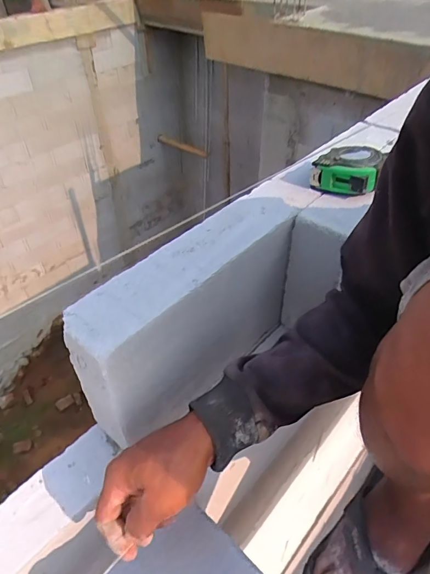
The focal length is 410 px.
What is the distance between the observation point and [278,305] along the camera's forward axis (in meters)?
0.60

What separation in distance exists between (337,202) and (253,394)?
0.29 metres

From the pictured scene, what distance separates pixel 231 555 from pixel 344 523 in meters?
0.23

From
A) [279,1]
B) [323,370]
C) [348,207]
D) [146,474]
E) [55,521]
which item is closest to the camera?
[146,474]

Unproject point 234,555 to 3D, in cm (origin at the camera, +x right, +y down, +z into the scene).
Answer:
(1.5, 21.0, 31.9)

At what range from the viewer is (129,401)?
403mm

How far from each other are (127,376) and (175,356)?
66 mm

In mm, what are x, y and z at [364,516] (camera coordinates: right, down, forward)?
(175, 269, 478)

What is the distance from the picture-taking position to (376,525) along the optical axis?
46.5 centimetres

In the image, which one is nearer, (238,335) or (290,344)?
(290,344)

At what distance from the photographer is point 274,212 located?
501 mm

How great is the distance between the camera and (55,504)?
1.444 ft

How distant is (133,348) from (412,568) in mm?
376

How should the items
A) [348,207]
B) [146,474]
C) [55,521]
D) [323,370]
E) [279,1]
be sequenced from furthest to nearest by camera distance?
[279,1] → [348,207] → [55,521] → [323,370] → [146,474]

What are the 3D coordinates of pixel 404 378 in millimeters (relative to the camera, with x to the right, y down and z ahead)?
(87, 42, 186)

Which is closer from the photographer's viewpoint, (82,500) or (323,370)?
(323,370)

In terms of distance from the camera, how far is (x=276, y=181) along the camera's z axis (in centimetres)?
55.5

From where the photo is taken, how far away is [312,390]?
0.38 m

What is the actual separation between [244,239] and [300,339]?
0.13 metres

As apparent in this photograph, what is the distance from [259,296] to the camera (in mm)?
534

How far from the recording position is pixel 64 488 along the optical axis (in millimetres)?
457

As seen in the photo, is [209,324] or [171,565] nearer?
[171,565]

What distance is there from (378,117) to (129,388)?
618mm
